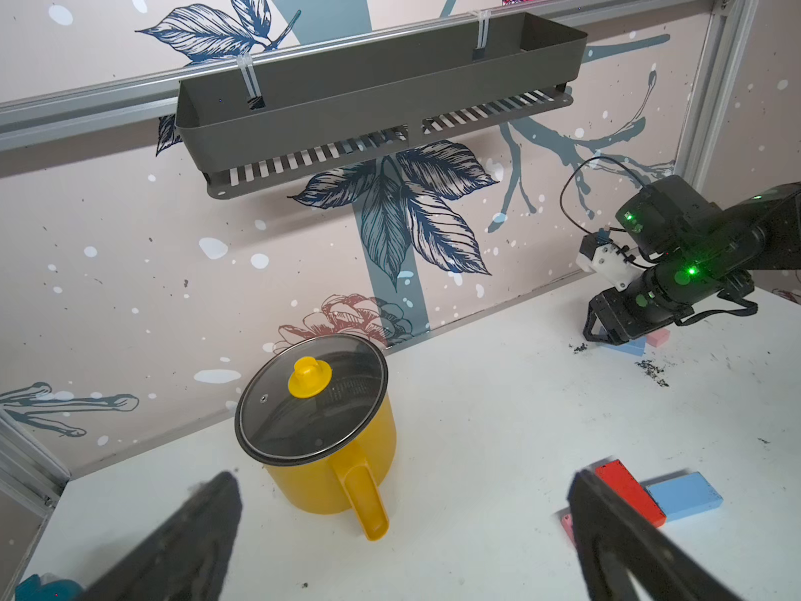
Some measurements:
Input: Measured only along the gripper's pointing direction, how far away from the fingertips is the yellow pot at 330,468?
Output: 6.1 inches
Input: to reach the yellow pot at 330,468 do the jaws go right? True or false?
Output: false
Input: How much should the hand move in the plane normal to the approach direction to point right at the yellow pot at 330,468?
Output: left 2.7 inches, down 7.7 inches
